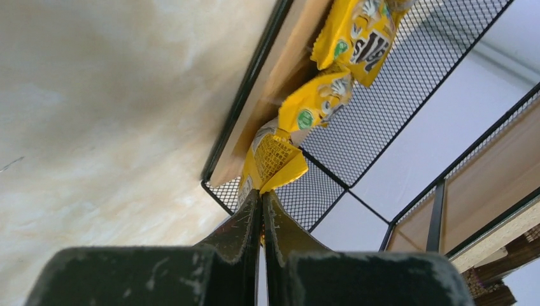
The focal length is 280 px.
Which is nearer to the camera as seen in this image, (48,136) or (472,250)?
(48,136)

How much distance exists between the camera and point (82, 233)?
0.524ft

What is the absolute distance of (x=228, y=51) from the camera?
152 mm

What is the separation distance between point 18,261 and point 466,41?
0.736 metres

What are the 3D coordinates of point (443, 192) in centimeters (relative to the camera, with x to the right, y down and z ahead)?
(15.6, 3.4, 24.6)

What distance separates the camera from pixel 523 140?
189 millimetres

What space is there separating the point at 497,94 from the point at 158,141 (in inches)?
24.61

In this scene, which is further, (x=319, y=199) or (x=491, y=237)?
(x=319, y=199)

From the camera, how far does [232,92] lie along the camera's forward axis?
0.182 metres

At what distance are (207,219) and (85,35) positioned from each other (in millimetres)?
253

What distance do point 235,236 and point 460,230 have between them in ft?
0.494

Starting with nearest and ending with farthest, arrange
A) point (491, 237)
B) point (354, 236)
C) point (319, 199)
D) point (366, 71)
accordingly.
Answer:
1. point (491, 237)
2. point (366, 71)
3. point (319, 199)
4. point (354, 236)

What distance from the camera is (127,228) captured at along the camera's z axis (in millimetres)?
194

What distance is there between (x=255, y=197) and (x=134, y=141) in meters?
0.072

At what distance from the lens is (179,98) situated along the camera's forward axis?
148 millimetres

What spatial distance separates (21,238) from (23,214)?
0.017 meters

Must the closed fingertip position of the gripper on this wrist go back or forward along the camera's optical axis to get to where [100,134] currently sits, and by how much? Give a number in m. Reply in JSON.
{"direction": "back", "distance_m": 0.026}

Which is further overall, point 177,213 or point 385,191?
point 385,191

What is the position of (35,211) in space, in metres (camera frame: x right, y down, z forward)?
(-0.107, 0.026, 0.124)

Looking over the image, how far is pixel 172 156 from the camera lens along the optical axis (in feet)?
0.584

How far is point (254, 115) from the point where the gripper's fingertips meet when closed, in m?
0.065

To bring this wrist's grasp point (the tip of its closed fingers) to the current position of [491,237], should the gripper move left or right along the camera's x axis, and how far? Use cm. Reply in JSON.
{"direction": "right", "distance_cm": 11.2}

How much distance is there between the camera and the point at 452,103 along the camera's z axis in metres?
0.514

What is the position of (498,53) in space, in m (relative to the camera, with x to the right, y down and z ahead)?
(0.449, -0.198, 0.534)

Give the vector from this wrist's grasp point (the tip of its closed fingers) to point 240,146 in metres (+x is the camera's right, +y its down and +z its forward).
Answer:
(-0.019, -0.026, 0.060)

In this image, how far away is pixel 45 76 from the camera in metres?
0.091

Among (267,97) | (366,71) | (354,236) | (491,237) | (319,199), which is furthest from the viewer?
(354,236)
